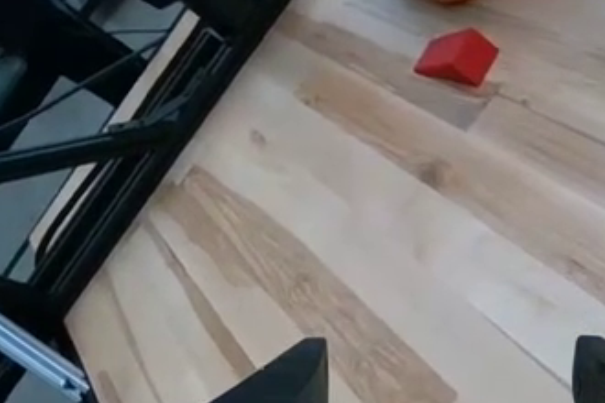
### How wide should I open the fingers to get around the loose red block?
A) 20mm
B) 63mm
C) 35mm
C)

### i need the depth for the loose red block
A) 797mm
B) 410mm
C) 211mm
B)

